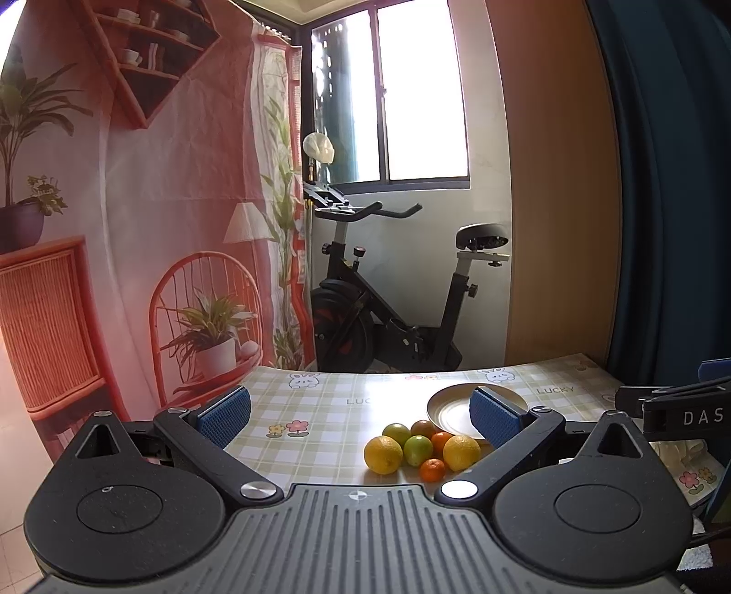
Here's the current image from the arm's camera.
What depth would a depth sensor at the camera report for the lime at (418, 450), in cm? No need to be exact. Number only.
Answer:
46
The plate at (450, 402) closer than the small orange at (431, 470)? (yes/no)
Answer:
No
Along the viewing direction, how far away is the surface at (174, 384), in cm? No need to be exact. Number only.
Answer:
72
